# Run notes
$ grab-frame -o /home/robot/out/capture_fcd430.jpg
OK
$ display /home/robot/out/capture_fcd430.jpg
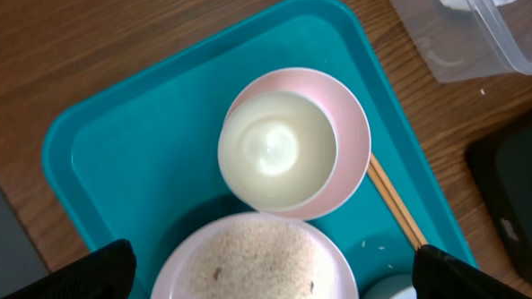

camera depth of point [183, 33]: 269 mm.
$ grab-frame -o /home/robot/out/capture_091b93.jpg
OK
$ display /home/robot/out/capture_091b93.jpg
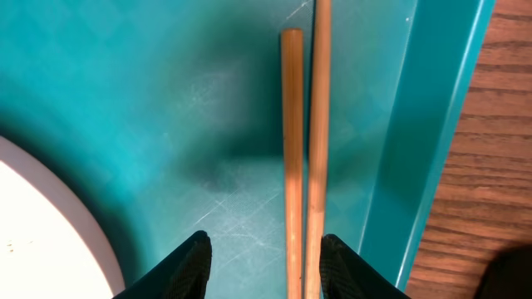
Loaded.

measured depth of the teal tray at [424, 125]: 96 mm.
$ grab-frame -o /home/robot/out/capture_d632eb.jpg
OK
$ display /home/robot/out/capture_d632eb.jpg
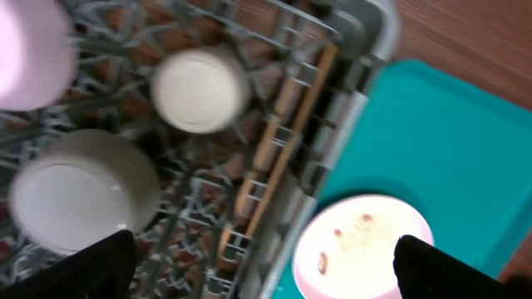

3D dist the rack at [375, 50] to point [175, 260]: 322 mm.
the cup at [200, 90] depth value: 183 mm.
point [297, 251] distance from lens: 341 mm.
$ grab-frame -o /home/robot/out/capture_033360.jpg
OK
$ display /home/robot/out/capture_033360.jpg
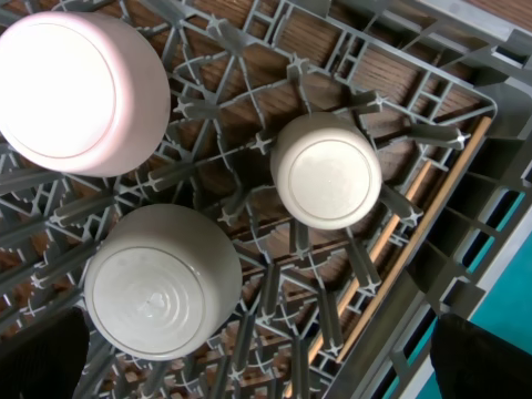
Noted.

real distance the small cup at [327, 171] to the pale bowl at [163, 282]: 132 mm.
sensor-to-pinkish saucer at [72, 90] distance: 219 mm.
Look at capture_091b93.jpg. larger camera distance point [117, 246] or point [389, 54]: Point [117, 246].
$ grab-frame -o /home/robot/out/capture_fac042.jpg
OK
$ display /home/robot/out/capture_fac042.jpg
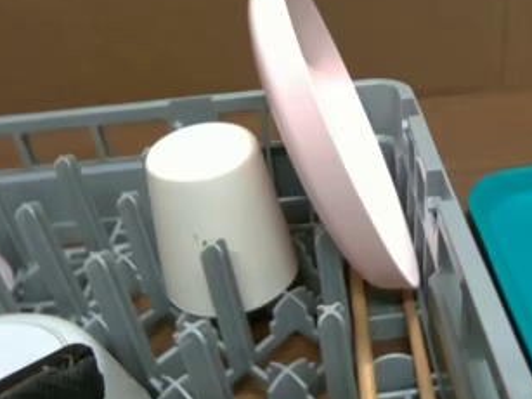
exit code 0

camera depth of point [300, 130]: 219 mm.
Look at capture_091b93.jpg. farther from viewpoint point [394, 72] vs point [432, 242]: Point [432, 242].
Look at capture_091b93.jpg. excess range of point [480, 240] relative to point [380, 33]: 29 mm.
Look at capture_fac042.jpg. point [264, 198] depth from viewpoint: 295 mm.
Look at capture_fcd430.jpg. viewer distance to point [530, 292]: 305 mm.
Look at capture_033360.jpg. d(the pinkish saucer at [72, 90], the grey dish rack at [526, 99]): 294 mm.
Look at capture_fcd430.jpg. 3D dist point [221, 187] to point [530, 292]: 353 mm.
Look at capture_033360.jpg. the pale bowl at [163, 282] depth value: 240 mm.
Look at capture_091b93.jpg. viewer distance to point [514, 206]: 120 mm.
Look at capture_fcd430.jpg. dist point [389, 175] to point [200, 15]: 236 mm.
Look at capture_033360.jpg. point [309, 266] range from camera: 316 mm.
